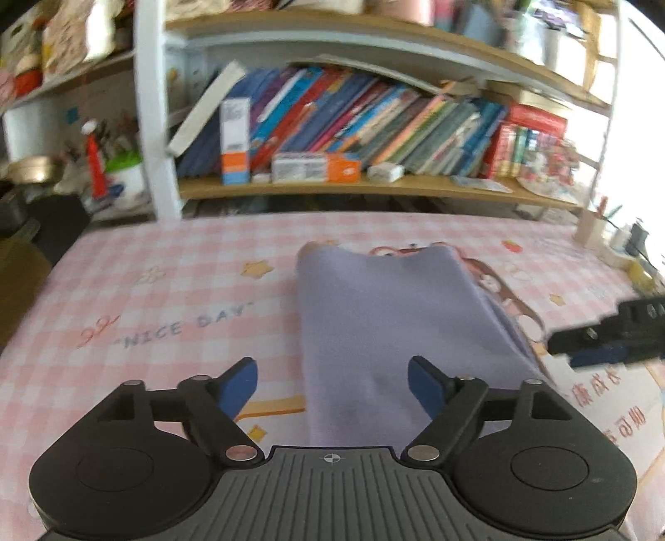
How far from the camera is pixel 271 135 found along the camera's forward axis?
47.1cm

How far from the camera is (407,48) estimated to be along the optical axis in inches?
16.92

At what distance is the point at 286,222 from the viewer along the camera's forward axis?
446mm

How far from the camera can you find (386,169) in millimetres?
487

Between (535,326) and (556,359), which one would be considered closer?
(556,359)

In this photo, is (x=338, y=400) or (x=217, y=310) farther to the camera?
(x=217, y=310)

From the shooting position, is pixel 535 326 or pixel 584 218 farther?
pixel 584 218

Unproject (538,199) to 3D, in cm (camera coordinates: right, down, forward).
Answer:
(44.7, -18.9, 55.1)

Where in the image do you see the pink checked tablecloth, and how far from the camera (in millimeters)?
(125, 291), 304 millimeters

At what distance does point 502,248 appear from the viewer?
43.3cm

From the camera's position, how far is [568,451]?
4.8 cm

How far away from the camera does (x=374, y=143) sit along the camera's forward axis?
1.695 ft

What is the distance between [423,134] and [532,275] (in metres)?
0.32

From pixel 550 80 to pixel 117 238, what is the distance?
83.4cm

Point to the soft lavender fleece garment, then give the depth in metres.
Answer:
(395, 325), 0.227 metres

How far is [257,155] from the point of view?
483 millimetres

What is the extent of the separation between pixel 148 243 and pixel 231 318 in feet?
0.72

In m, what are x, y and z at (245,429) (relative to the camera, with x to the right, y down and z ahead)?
(-0.063, 0.101, 0.198)

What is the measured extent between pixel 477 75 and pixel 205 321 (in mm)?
735
